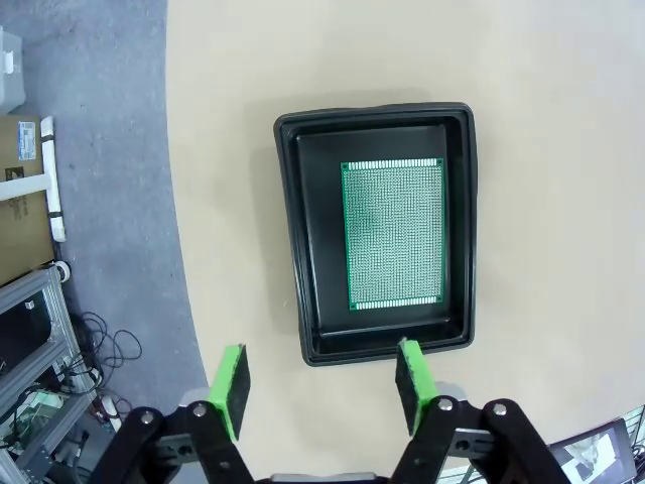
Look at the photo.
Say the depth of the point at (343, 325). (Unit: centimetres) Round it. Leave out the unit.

30

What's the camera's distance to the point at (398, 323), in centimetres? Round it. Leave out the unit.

30

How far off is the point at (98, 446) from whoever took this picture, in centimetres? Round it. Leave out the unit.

148

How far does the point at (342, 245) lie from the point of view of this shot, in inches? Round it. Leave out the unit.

11

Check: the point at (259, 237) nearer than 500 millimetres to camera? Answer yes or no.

yes

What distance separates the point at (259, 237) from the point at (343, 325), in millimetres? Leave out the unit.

101

